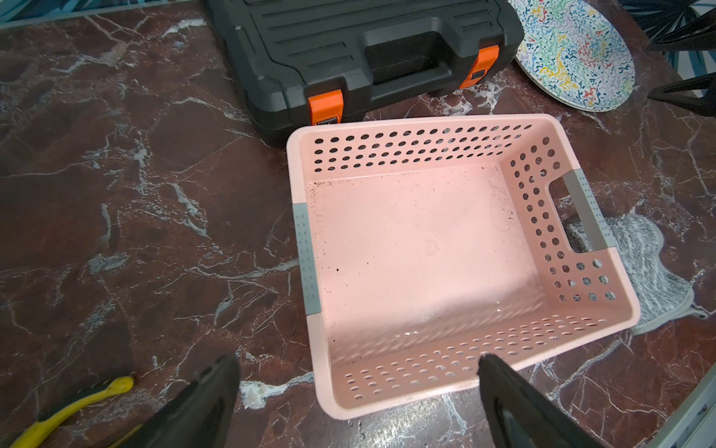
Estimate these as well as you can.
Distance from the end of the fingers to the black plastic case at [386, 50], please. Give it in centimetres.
31.0 centimetres
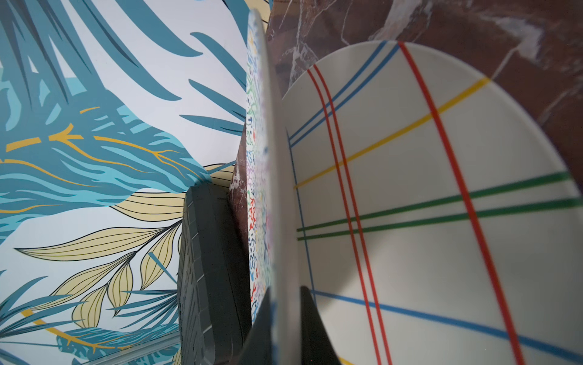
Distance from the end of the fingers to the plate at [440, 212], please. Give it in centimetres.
8.3 centimetres
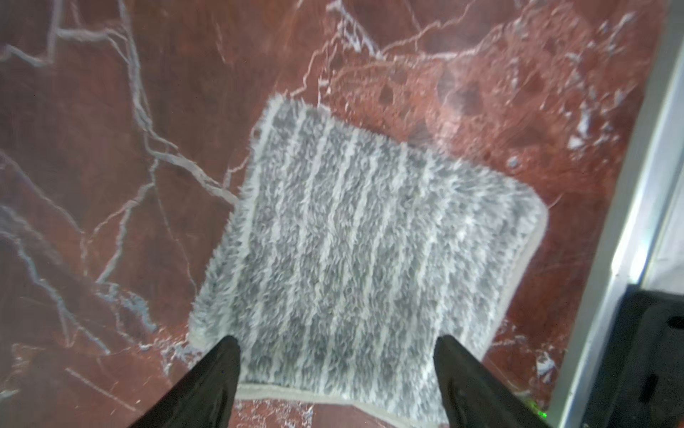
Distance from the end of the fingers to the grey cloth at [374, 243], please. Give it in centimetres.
4.6 centimetres
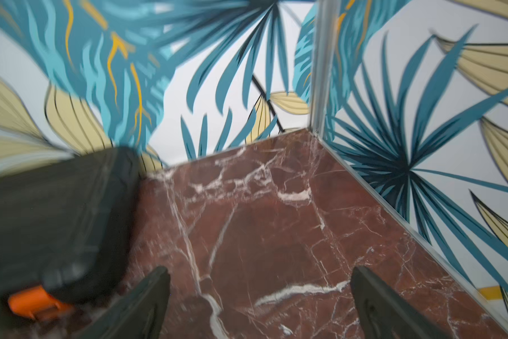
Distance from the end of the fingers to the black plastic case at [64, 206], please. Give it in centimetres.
36.0 centimetres
